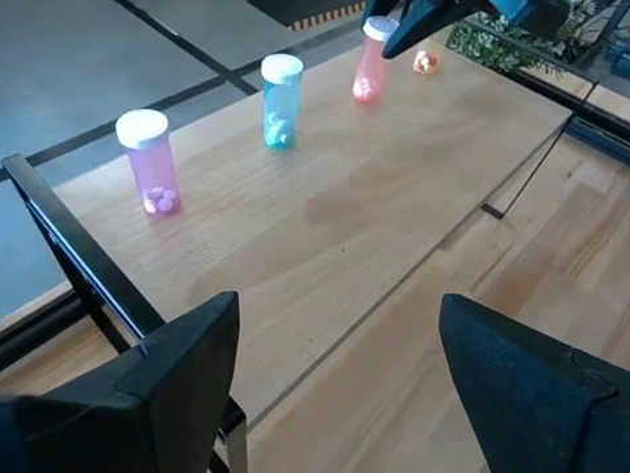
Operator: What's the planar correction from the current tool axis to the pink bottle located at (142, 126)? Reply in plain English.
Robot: It's 3.9 in left and 1.4 in up.
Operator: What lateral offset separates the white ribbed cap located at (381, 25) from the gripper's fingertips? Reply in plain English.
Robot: About 1.7 in right, I think.
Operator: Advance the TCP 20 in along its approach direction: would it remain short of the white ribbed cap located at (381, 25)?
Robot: no
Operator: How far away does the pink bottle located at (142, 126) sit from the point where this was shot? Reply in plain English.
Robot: I'd say 8.7 in.
